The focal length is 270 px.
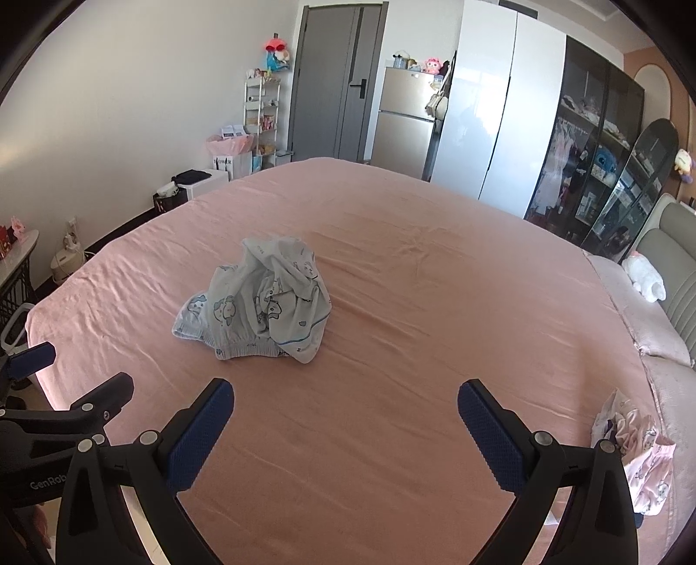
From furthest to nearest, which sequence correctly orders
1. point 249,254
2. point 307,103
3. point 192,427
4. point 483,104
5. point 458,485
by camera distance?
point 307,103 > point 483,104 > point 249,254 > point 458,485 > point 192,427

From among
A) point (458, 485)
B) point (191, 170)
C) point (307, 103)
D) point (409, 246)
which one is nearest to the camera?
point (458, 485)

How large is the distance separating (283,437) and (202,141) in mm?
2242

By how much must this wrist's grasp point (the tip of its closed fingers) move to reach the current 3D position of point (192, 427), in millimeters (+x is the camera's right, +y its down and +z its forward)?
(-53, 5, -58)

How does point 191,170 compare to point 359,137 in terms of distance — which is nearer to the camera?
point 191,170

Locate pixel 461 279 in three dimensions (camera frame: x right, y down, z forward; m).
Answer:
(0.249, -0.053, 0.556)

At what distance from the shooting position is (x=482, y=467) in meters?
0.251

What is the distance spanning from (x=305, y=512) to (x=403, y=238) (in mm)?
606

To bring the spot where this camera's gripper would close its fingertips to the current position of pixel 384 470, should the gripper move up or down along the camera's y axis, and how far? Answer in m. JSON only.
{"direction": "down", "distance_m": 0.143}

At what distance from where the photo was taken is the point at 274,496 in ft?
0.688

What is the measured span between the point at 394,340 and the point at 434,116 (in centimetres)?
185.4

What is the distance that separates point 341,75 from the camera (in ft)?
6.186

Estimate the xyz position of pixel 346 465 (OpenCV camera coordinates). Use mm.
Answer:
(-2, 172, 249)

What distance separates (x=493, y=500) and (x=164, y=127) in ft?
7.648

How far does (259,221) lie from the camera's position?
0.625 metres

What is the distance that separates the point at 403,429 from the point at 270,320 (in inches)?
8.12

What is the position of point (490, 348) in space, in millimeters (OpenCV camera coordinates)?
(242, 77, 409)

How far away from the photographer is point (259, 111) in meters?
1.838

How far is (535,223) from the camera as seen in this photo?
5.492 feet

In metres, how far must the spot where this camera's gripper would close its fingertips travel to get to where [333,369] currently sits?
0.219

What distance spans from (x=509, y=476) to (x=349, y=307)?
374 mm

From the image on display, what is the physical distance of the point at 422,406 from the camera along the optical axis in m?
0.314

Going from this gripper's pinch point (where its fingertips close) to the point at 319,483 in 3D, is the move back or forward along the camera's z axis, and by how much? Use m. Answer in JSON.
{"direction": "forward", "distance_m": 0.101}

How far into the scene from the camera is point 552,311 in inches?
20.76

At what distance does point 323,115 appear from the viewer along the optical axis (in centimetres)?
221.3

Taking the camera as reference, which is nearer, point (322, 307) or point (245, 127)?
point (322, 307)
